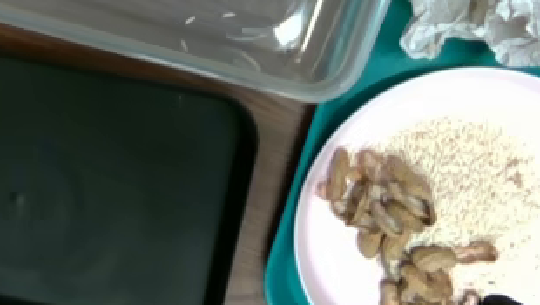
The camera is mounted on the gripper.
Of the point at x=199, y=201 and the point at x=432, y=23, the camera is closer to the point at x=432, y=23.
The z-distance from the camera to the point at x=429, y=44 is 28.8 cm.
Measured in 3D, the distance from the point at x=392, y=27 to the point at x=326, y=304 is 16.3 cm.
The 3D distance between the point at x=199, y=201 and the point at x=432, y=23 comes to 16.2 cm.
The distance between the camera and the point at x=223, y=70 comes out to 22.6 cm.
